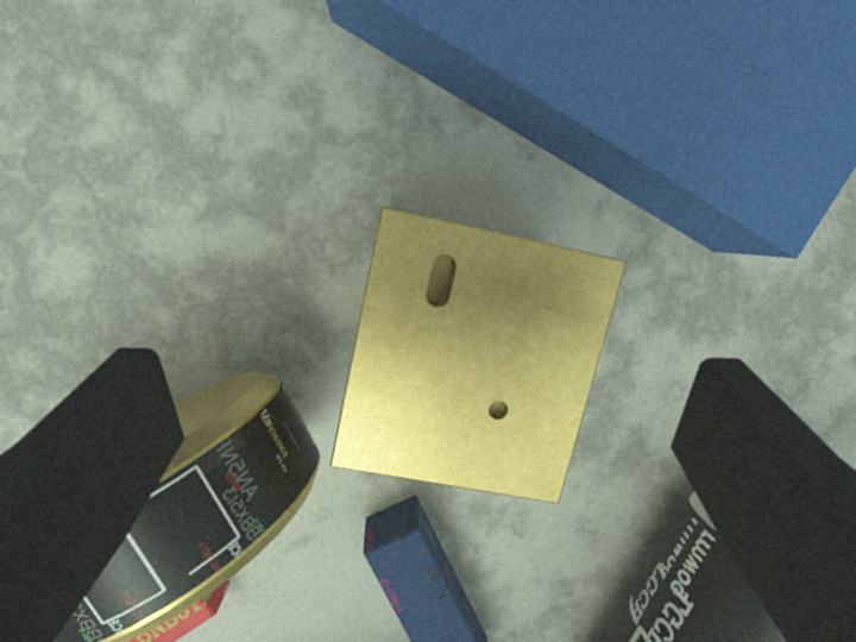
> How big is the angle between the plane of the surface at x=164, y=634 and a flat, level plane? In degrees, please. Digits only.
0
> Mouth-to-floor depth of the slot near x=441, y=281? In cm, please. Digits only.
1
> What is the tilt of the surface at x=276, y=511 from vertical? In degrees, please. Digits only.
32
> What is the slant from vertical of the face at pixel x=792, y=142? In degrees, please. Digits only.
90
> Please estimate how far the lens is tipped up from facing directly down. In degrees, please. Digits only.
11
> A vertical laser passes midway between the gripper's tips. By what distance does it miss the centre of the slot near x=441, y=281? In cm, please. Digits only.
2
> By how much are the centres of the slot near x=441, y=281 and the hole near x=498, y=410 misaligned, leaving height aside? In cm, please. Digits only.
4
